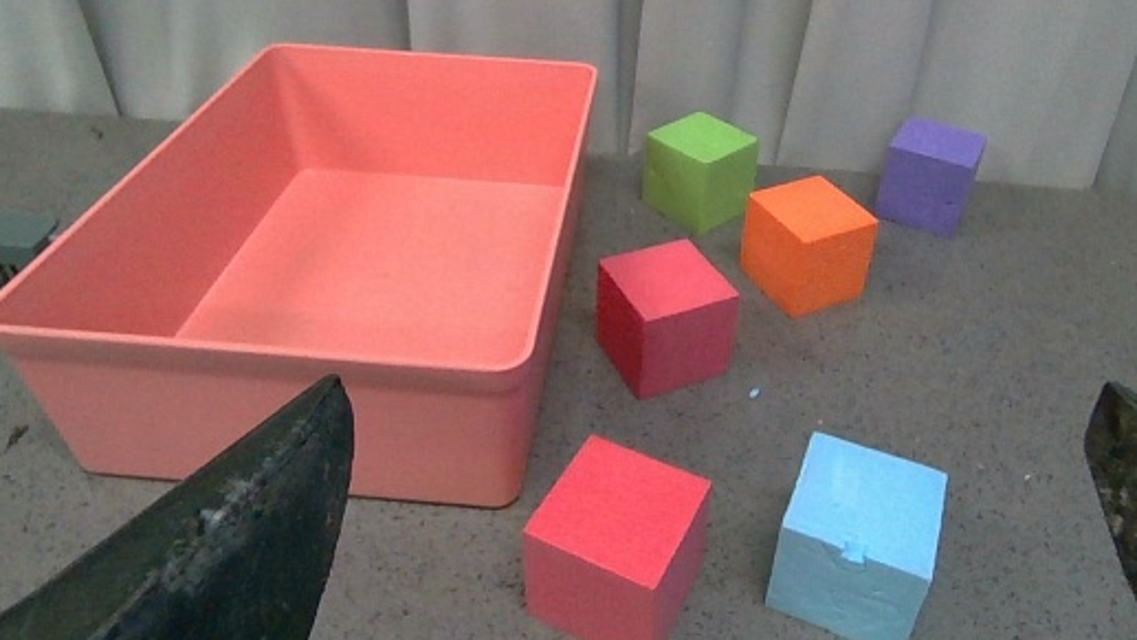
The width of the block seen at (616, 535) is 7.5 cm.
